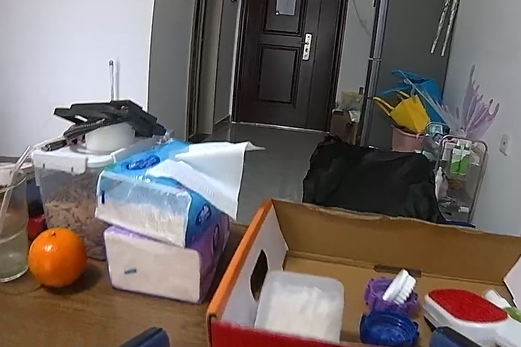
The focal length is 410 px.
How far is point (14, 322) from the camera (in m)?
0.307
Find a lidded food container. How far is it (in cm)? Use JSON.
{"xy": [67, 183], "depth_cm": 38.6}
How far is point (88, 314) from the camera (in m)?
0.341
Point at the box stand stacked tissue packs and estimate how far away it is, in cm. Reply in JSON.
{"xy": [166, 226], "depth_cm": 34.6}
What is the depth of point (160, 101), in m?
2.683
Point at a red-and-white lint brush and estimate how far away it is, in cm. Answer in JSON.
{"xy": [477, 317], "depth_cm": 30.0}
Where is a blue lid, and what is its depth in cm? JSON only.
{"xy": [388, 329], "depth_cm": 34.5}
